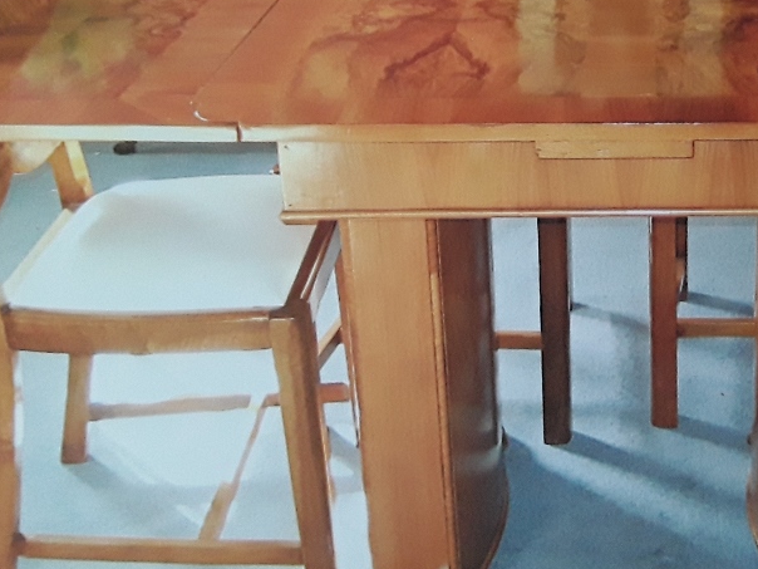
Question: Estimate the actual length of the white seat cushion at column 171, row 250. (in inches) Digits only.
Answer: 17.7

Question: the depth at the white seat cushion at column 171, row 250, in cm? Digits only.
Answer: 281.5

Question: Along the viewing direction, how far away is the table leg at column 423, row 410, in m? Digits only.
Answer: 2.711

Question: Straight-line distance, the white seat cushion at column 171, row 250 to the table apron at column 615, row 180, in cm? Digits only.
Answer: 73.4

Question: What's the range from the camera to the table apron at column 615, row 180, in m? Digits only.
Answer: 2.473

